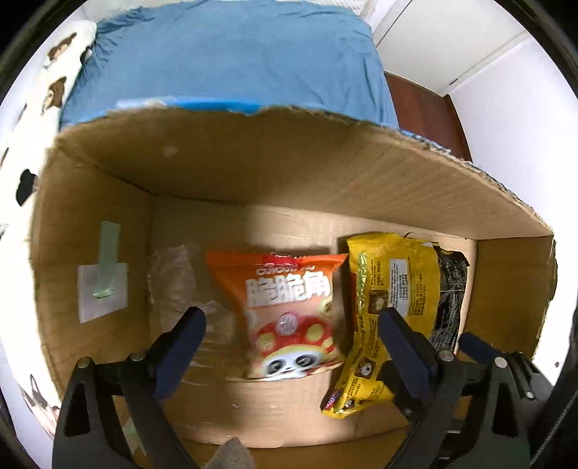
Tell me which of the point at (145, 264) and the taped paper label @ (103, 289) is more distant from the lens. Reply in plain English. Out of the point at (145, 264) and the taped paper label @ (103, 289), the one further from the camera is the point at (145, 264).
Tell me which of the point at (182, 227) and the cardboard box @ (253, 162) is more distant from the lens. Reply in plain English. Out of the point at (182, 227) and the cardboard box @ (253, 162), the one further from the camera is the point at (182, 227).
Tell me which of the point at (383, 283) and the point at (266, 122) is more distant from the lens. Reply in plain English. Out of the point at (383, 283) and the point at (266, 122), the one further from the camera is the point at (383, 283).
